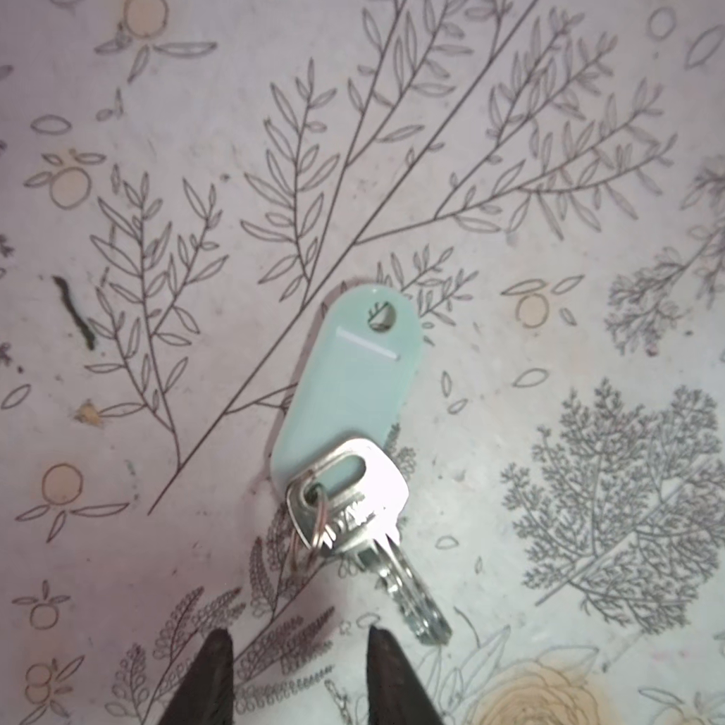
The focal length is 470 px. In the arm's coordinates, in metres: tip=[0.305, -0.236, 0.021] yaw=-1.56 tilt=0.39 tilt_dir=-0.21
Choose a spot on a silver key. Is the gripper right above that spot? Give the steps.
Silver key: pixel (344, 523)
Spot straight below the gripper: (293, 617)
Gap right in the image ≈ 0.012 m
Gap up in the image ≈ 0.020 m
Image right, in the arm's axes = (cos(yaw), sin(yaw)) = (cos(-1.56), sin(-1.56)) = (0.011, -1.000)
Image up, in the arm's axes = (-sin(yaw), cos(yaw)) = (1.000, 0.011)
Move = gap right * image right + gap up * image up = 0.012 * (0.011, -1.000) + 0.020 * (1.000, 0.011) = (0.020, -0.012) m
Goal = tip + move = (0.305, -0.236) + (0.020, -0.012) = (0.325, -0.248) m
Length of the move = sqrt(0.020^2 + (-0.012)^2) = 0.023 m
Lined up (within 0.02 m)? 0.023 >= 0.02, so no
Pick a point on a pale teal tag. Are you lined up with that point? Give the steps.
Pale teal tag: pixel (358, 373)
Spot straight below the gripper: (293, 617)
Gap right in the image ≈ 0.015 m
Gap up in the image ≈ 0.052 m
Image right, in the arm's axes = (cos(yaw), sin(yaw)) = (cos(-1.56), sin(-1.56)) = (0.011, -1.000)
Image up, in the arm's axes = (-sin(yaw), cos(yaw)) = (1.000, 0.011)
Move = gap right * image right + gap up * image up = 0.015 * (0.011, -1.000) + 0.052 * (1.000, 0.011) = (0.052, -0.014) m
Goal = tip + move = (0.305, -0.236) + (0.052, -0.014) = (0.357, -0.250) m
Length of the move = sqrt(0.052^2 + (-0.014)^2) = 0.054 m
Lined up (within 0.02 m)? 0.054 >= 0.02, so no
